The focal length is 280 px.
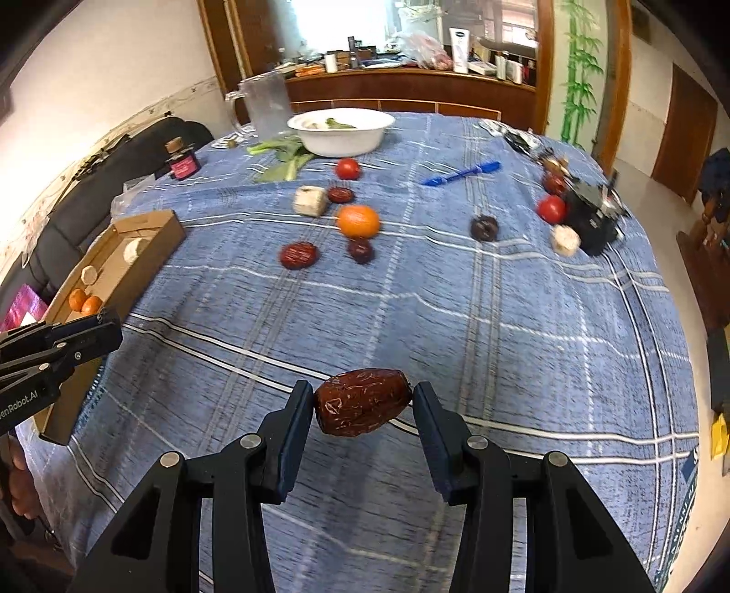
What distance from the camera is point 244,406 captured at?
0.529 feet

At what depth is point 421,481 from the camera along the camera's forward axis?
0.13 m

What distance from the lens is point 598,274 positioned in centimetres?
18.4

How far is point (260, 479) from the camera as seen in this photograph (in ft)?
0.20

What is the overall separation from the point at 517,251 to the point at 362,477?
21.0 centimetres

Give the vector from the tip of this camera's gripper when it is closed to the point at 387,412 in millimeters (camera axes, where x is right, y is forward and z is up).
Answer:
(10, -19, -4)

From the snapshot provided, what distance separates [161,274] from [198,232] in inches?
2.79

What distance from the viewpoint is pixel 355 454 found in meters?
0.14

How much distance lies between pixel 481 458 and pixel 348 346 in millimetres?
124

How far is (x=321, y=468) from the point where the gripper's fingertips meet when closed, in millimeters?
52

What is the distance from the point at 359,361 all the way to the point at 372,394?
0.207 feet

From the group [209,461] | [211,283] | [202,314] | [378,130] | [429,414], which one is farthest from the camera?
[378,130]

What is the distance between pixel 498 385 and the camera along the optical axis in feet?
0.49

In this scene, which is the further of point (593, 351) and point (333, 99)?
point (333, 99)

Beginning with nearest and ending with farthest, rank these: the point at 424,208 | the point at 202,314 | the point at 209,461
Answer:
the point at 209,461 < the point at 202,314 < the point at 424,208

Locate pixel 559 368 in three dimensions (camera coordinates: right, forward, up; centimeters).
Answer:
(13.0, 14.7, -3.5)

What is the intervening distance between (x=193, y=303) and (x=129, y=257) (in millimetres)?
151

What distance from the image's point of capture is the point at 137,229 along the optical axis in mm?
310

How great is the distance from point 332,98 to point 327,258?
37.32 inches

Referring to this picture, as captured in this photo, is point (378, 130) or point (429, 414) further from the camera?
point (378, 130)

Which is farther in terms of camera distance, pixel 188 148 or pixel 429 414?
pixel 188 148

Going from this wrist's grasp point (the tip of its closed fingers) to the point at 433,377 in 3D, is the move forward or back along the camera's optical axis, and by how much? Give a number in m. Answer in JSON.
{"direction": "forward", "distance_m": 0.031}

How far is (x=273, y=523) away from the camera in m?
0.12

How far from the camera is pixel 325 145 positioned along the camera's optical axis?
1.070 feet

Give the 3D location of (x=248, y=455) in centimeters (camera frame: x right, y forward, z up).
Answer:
(-3.1, 6.6, -3.9)

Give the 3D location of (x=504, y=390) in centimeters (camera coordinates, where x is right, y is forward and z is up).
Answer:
(8.7, 14.9, -4.5)

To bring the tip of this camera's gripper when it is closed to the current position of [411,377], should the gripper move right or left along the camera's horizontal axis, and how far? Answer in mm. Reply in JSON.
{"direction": "right", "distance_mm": 29}
